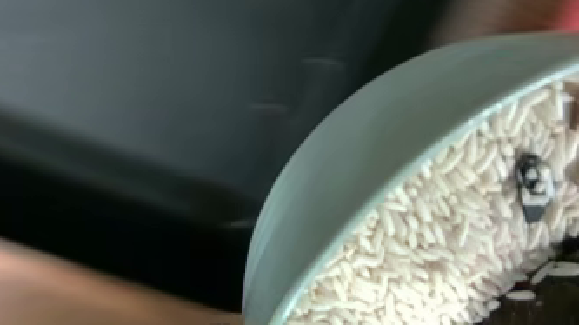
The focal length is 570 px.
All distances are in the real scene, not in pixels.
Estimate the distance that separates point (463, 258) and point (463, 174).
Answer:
approximately 2.0 centimeters
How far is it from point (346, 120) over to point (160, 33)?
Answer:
approximately 10.1 centimeters
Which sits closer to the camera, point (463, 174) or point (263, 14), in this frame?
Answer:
point (463, 174)
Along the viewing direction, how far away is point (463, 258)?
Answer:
approximately 12.8 centimeters
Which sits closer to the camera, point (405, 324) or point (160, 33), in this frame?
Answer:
point (405, 324)
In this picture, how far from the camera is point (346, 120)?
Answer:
approximately 10.9 centimeters
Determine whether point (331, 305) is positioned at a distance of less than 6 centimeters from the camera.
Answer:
no
